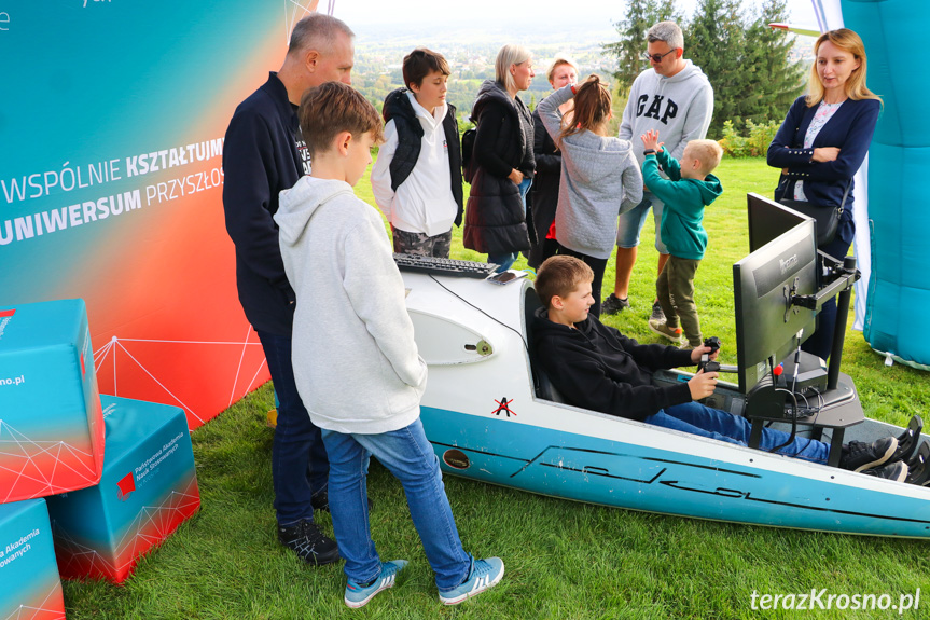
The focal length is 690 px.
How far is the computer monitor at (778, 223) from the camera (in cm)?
311.9
